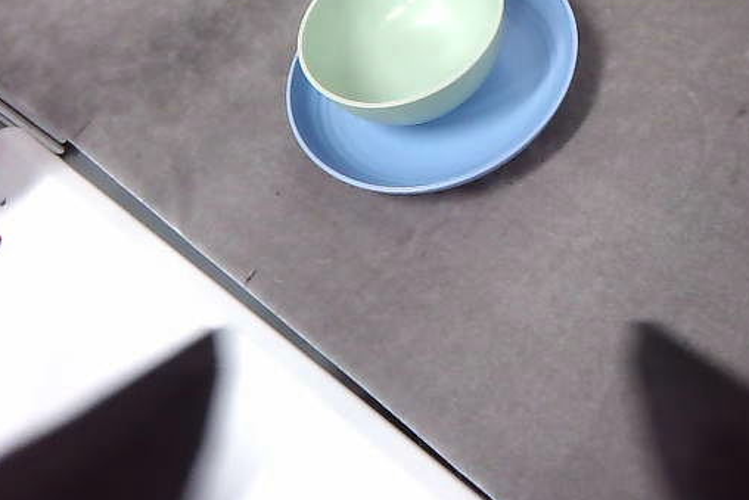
Identify whether the bowl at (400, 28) is left or right of the gripper in the image.
=> Aligning the TCP with the bowl requires a shift to the left.
How far does the hand have to reach forward to get level with the bowl? [centimetres]
=> In the gripper's forward direction, the gap from the tips to the bowl measures 37.2 centimeters.
